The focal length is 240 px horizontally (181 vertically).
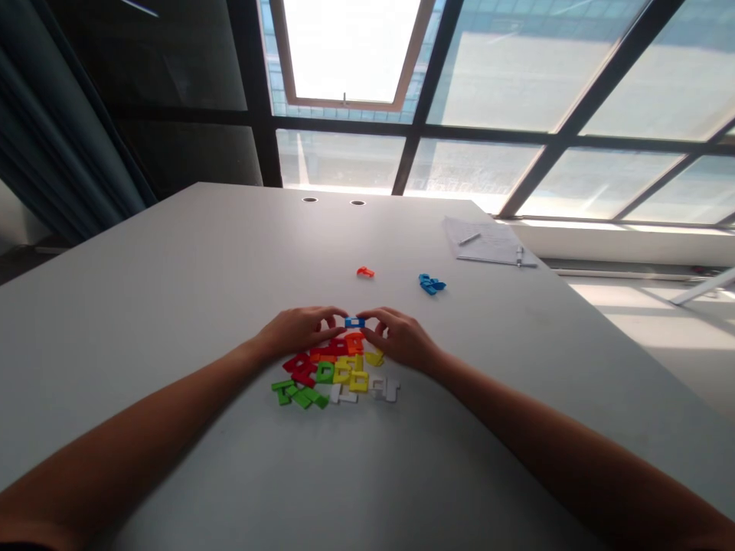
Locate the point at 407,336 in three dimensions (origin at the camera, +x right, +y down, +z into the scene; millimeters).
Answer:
(58, 121, 366)

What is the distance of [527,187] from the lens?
165.7cm

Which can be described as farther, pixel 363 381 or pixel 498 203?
pixel 498 203

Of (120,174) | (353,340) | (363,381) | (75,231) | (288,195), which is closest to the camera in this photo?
(363,381)

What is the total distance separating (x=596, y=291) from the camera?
1640 mm

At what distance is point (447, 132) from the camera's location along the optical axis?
1.346m

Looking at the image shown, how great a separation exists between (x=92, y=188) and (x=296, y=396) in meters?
1.865

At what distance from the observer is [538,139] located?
1468 mm

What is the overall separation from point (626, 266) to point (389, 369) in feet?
8.838

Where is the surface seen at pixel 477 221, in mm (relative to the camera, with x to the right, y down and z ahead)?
(382, -253, 896)

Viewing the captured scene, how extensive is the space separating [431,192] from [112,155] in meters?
1.826

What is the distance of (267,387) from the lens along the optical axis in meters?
0.316

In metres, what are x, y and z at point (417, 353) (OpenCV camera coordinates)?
(0.071, 0.151, 0.360)

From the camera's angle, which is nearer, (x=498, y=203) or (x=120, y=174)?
(x=120, y=174)

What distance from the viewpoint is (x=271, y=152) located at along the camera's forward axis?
1.314 metres

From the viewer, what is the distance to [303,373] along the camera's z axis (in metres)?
0.345

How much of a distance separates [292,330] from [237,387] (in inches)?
4.56

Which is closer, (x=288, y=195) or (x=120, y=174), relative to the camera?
(x=288, y=195)

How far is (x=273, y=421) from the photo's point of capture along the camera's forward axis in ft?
0.950

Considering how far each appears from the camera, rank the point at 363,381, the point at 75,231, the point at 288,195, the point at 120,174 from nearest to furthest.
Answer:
the point at 363,381 < the point at 288,195 < the point at 120,174 < the point at 75,231

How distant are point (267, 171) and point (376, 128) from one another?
0.707m

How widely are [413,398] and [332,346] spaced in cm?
14.9

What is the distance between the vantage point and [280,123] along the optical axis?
119.2 centimetres
